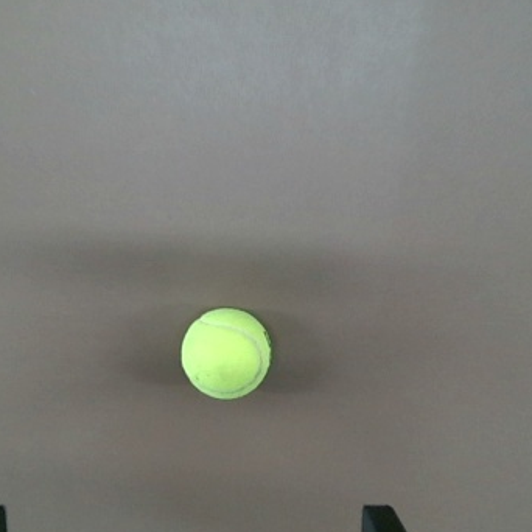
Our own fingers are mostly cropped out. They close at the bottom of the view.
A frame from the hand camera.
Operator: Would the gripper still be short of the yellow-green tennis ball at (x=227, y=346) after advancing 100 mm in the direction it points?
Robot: yes
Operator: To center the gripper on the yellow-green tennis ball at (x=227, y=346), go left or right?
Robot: right
